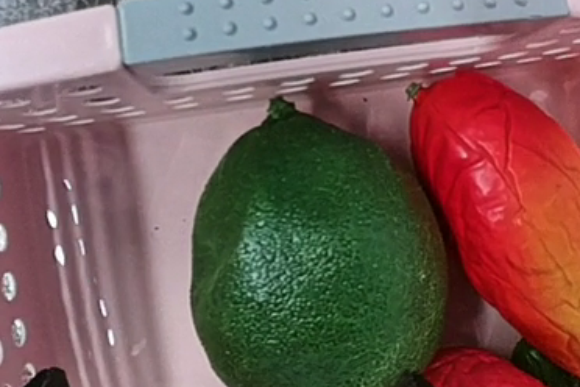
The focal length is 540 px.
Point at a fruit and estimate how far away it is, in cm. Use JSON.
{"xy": [321, 278], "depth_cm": 10.7}
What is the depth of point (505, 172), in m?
0.12
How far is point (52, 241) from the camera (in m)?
0.16
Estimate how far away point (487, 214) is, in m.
0.12
